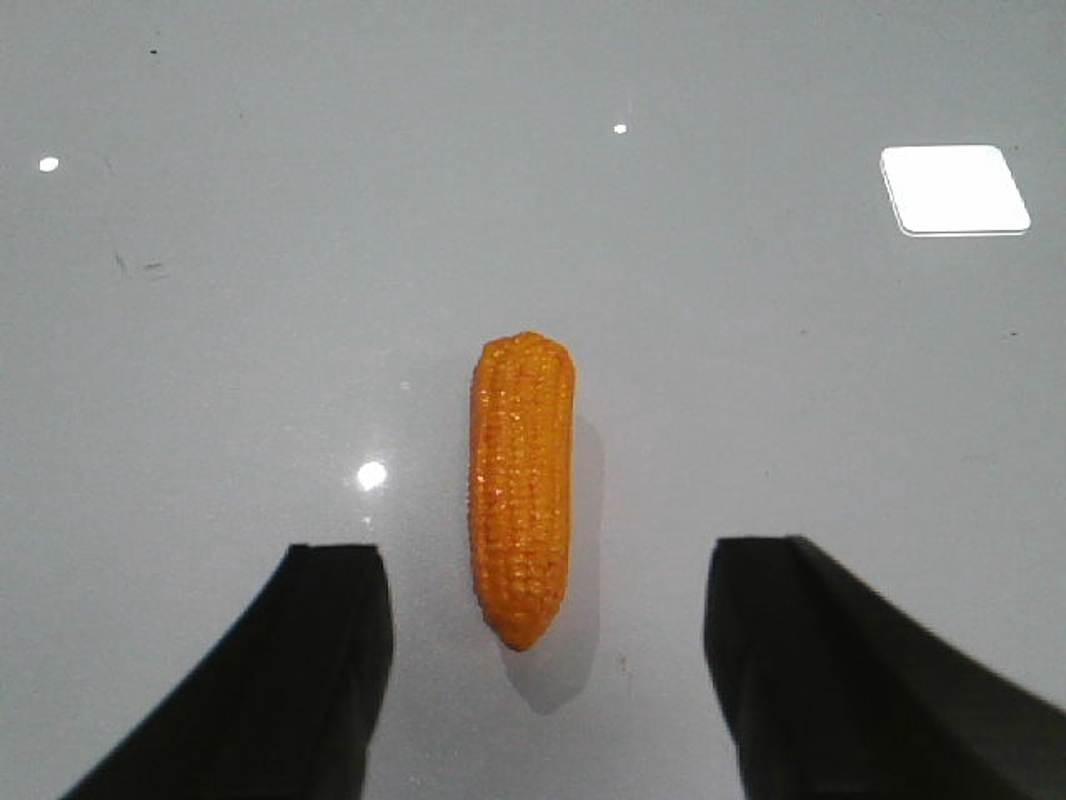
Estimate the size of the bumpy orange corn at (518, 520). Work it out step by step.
Physical span ≈ 13.2 cm
Opposite edges: (514, 649), (524, 332)
Span in pixels = √((524 - 514)² + (649 - 332)²) = 317 px
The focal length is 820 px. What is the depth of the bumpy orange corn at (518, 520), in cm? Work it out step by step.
Depth = focal length · physical span / span in pixels = 820 · 13.2 / 317 = 34.1 cm
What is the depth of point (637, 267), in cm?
43.4
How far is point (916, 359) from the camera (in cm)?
39.1
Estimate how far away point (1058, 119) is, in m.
0.49
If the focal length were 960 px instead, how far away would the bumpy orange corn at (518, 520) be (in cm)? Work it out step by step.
Depth = focal length · physical span / span in pixels = 960 · 13.2 / 317 = 40.0 cm
